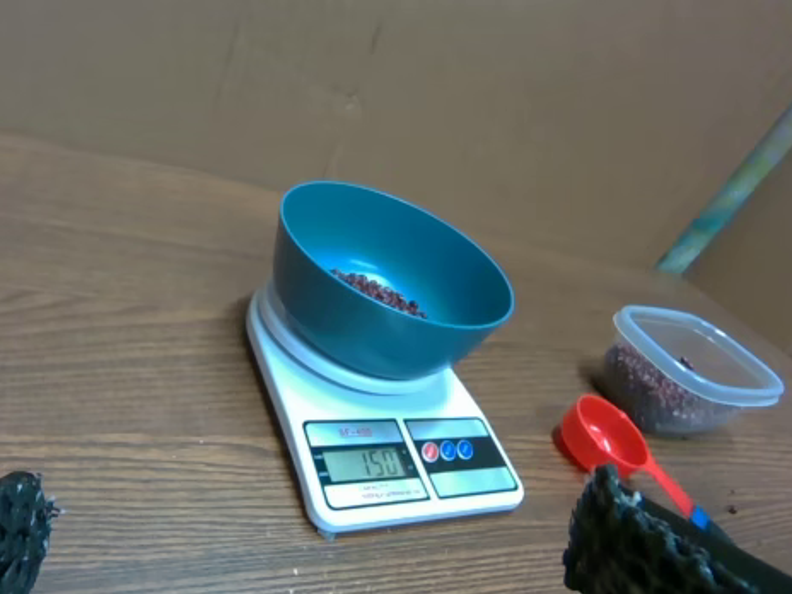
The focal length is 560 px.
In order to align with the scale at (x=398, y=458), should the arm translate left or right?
right
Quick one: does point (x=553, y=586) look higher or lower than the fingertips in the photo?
lower
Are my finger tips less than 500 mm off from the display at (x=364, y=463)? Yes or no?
yes
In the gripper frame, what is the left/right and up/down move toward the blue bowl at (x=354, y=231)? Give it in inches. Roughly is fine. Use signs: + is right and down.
1, 3
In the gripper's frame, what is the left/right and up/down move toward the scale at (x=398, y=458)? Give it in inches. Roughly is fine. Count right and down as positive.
2, 6
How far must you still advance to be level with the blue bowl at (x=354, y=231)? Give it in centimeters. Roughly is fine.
35
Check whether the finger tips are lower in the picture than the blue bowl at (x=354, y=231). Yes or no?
yes
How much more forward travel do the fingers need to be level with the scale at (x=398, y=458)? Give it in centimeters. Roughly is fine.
19
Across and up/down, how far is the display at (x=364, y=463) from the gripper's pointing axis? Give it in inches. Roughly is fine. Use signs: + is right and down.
1, 6
